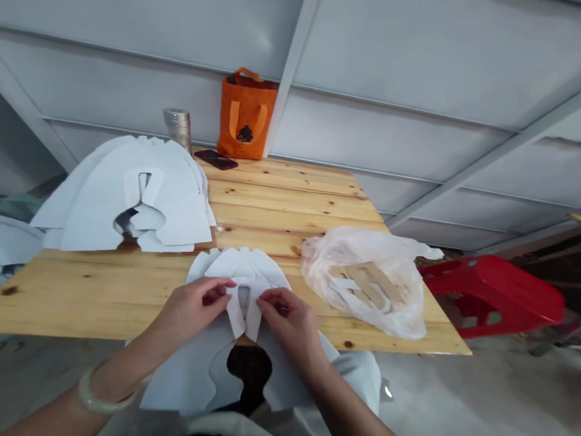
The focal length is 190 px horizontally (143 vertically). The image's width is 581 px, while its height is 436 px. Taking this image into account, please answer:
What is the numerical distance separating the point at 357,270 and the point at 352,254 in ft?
0.161

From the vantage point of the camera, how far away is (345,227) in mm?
456

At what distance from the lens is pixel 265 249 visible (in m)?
0.422

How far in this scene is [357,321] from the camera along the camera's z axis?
1.181ft

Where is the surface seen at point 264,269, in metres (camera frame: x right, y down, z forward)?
(-0.052, 0.133, 0.363)

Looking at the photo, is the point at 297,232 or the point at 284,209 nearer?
the point at 297,232

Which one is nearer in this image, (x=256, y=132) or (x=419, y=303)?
(x=419, y=303)

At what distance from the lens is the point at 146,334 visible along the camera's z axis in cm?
20.0

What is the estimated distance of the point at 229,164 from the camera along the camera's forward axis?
666mm

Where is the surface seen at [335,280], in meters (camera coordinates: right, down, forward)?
(0.088, 0.171, 0.415)

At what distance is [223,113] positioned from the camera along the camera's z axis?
1.806 ft

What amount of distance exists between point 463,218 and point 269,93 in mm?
1407

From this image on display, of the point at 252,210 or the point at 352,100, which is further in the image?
the point at 352,100

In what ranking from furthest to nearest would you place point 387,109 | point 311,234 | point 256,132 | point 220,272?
1. point 387,109
2. point 256,132
3. point 311,234
4. point 220,272

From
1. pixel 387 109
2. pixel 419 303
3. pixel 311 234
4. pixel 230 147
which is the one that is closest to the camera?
pixel 419 303

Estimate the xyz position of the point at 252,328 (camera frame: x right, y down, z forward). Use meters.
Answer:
(-0.056, 0.216, 0.273)

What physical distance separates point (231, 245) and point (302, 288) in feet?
0.607

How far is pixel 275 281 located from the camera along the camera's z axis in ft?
1.166

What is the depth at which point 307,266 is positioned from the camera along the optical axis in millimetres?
415

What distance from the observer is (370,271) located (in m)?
0.452

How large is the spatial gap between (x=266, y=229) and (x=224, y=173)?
12.54 inches

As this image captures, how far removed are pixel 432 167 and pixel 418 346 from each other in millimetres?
975

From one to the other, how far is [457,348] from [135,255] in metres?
0.621
